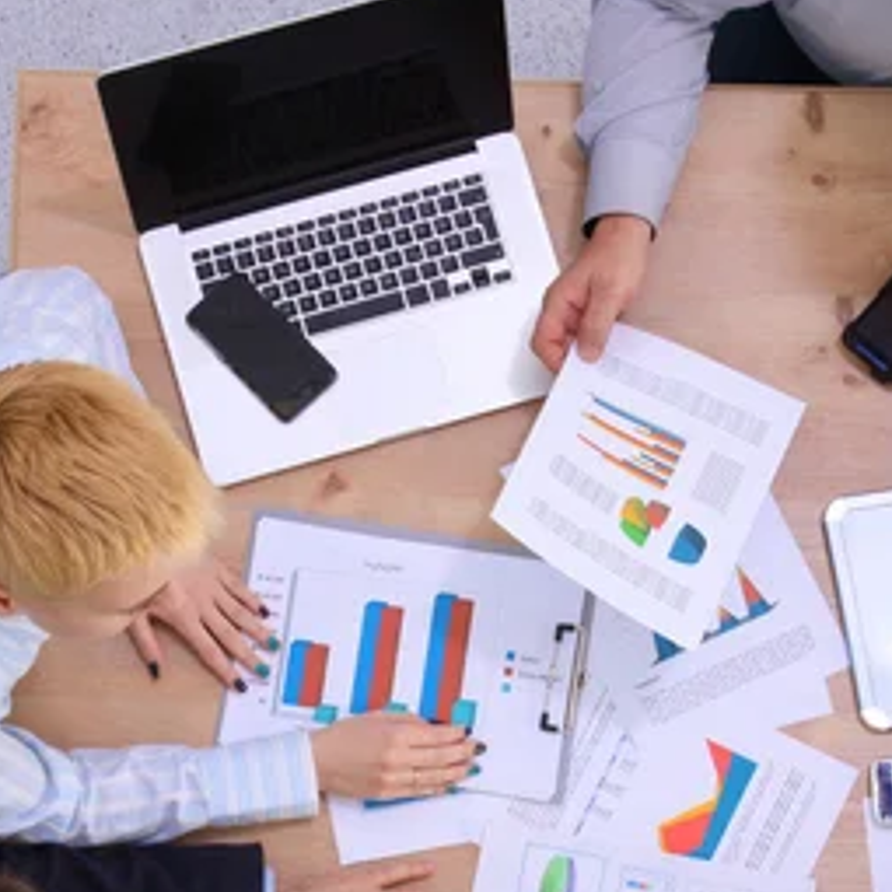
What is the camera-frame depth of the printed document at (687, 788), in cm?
133.8
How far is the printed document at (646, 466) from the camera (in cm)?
134.1
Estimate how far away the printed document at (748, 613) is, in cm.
136.1
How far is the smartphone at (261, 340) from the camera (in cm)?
137.6
